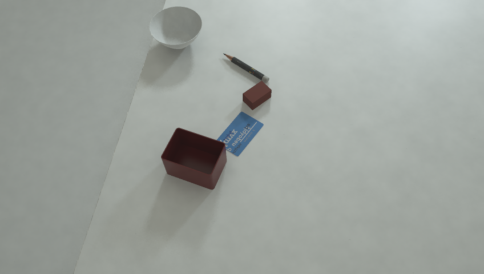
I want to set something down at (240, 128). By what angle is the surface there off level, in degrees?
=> 0
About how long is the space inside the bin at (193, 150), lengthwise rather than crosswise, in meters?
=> 0.091
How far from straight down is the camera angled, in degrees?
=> 31
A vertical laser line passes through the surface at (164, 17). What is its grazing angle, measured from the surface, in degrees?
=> 31
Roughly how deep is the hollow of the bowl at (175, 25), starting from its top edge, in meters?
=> 0.043
